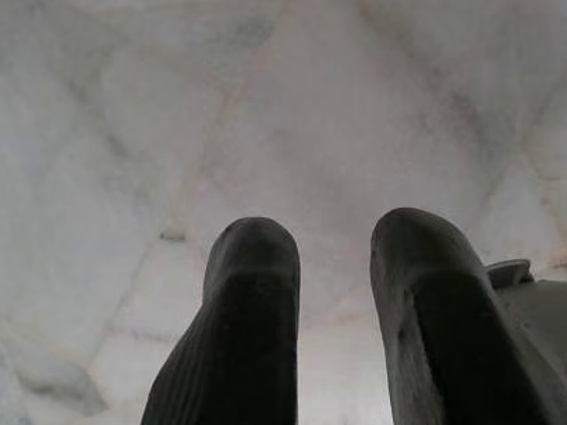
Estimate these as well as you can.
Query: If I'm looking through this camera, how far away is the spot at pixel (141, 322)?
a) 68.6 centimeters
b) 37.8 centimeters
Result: a
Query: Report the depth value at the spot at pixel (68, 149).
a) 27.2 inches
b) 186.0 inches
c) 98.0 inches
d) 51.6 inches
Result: a
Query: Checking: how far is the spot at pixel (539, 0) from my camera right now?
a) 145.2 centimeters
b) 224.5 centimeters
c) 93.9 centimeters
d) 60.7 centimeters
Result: d
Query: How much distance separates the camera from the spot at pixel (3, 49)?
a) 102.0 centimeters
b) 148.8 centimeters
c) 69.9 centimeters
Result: c
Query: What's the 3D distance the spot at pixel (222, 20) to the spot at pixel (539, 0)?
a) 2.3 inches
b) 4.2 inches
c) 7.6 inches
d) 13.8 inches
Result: d
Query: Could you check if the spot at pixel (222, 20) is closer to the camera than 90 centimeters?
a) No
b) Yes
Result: b
